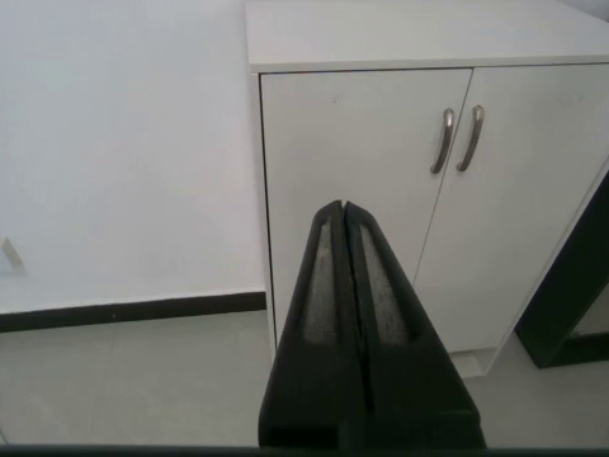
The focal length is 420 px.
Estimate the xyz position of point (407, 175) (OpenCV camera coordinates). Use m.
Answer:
(0.144, -0.074, 0.582)

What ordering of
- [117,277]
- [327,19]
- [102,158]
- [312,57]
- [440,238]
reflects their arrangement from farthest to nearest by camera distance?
1. [117,277]
2. [102,158]
3. [440,238]
4. [327,19]
5. [312,57]

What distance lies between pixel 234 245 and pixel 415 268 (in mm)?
475

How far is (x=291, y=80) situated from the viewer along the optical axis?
456 mm

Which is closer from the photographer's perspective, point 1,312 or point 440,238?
point 440,238

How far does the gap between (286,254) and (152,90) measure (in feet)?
1.299

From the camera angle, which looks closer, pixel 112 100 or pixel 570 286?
pixel 112 100

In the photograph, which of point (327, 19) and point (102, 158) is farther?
point (102, 158)

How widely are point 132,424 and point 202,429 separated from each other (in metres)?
0.163

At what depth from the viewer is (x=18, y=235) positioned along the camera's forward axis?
92.4 cm

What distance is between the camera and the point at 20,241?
936 mm

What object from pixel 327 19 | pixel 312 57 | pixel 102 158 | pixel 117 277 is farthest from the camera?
pixel 117 277

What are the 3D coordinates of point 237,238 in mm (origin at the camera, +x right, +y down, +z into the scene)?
(-161, 23, 1008)

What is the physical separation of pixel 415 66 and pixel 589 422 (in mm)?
1024

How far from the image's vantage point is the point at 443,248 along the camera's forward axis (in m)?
0.701

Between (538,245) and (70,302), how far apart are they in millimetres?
1096

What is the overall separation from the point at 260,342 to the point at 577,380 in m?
0.840

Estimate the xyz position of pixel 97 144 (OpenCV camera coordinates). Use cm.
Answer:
(-40.0, -16.3, 80.7)

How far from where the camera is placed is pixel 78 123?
778mm

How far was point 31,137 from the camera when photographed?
0.784m

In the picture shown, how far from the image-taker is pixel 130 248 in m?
0.986

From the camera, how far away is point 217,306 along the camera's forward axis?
1147mm

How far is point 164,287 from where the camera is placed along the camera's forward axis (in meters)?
1.087
